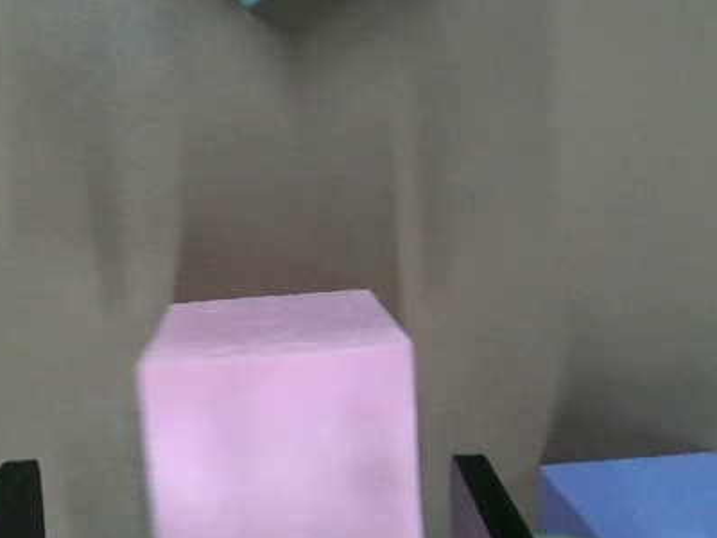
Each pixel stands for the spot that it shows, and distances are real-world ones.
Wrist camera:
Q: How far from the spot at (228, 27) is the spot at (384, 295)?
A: approx 0.091 m
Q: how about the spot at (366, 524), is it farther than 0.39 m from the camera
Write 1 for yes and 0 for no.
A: 0
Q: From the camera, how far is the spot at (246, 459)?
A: Roughly 0.152 m.
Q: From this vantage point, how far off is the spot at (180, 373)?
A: It's about 0.147 m away.
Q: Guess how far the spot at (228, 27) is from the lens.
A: It's about 0.191 m away.
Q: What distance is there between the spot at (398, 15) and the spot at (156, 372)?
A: It's about 0.121 m.
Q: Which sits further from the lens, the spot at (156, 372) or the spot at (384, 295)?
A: The spot at (384, 295), it's more distant.
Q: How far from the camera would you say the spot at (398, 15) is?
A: About 0.197 m.
